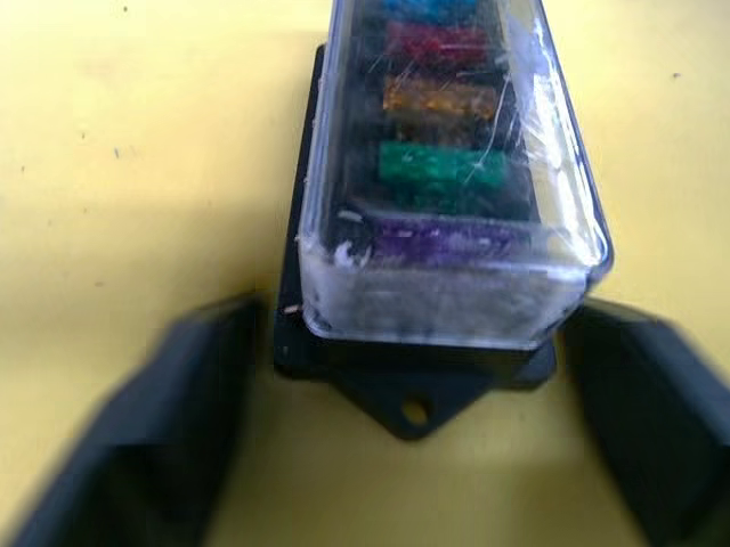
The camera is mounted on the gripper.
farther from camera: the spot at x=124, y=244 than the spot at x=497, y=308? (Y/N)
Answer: Y
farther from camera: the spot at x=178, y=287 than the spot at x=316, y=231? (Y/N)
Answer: Y
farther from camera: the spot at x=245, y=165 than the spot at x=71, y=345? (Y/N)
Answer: Y
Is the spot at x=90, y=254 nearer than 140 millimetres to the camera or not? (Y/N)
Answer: Y
